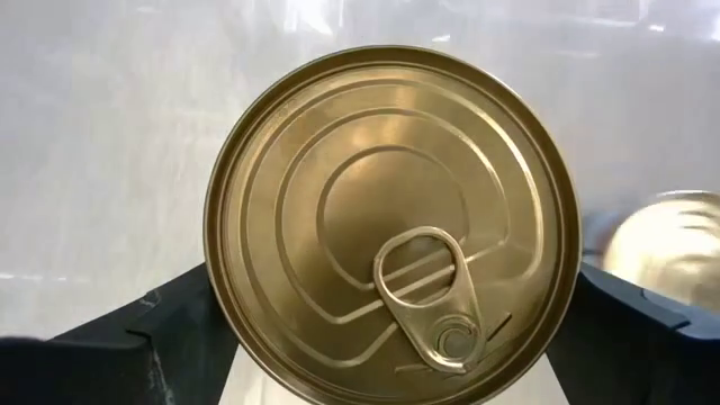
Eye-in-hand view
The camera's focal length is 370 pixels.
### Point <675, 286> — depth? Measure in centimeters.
Approximately 15.0 cm.

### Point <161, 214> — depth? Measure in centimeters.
Approximately 18.1 cm.

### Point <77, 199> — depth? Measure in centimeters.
Approximately 17.8 cm.

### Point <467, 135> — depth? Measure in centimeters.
Approximately 8.5 cm.

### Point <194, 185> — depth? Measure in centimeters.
Approximately 18.4 cm.

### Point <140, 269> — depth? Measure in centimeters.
Approximately 17.6 cm.

